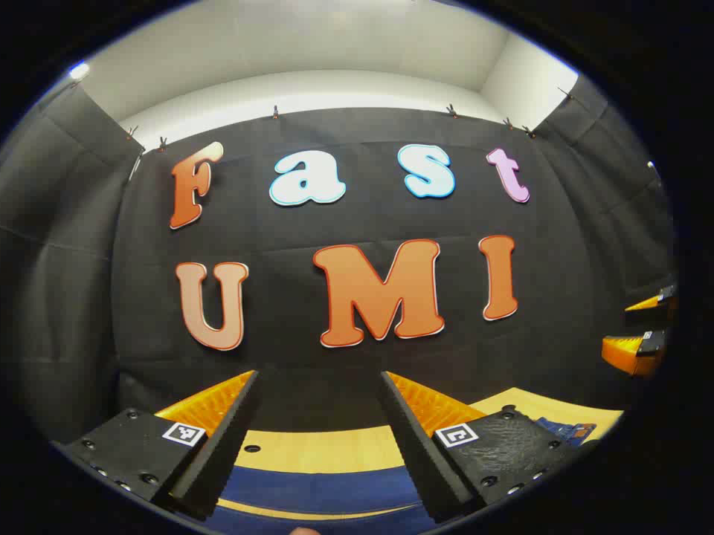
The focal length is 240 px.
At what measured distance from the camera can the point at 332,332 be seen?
2.225 feet

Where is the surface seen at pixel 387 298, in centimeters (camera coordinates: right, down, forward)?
(9.5, 10.5, 71.1)

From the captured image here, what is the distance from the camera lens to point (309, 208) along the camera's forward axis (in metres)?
0.764

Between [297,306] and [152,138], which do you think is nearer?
[297,306]

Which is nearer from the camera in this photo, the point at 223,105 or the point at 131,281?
the point at 131,281

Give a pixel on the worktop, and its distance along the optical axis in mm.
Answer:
[322, 449], 584 mm

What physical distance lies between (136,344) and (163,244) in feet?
1.585

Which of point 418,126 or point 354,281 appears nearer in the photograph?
point 354,281

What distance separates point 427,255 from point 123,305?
3.938ft

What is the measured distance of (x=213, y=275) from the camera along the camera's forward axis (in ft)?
2.295

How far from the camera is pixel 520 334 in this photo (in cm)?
81.9

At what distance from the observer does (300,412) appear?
2.117ft

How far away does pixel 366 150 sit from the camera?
0.834 m

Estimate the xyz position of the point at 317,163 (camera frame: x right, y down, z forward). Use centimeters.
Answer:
(-13.6, -45.0, 82.0)

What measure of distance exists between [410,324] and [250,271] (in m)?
0.546

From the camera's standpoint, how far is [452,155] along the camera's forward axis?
853 millimetres

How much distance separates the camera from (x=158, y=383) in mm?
574

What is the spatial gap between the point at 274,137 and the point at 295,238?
22.74 inches
